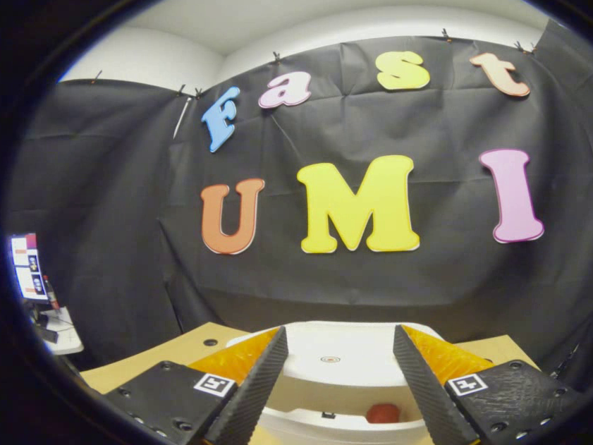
Nearer to camera: the spot at (159,238), or the spot at (285,303)?
Answer: The spot at (285,303) is the nearer one.
Estimate depth: the spot at (505,325).
Answer: Roughly 0.381m from the viewpoint.
which one is more distant the spot at (340,297) or the spot at (274,111)
Answer: the spot at (274,111)
the depth at the spot at (488,139)?
Answer: That's 0.434m.
Report the depth value at the spot at (241,275).
Answer: The camera is 0.796m from the spot at (241,275).
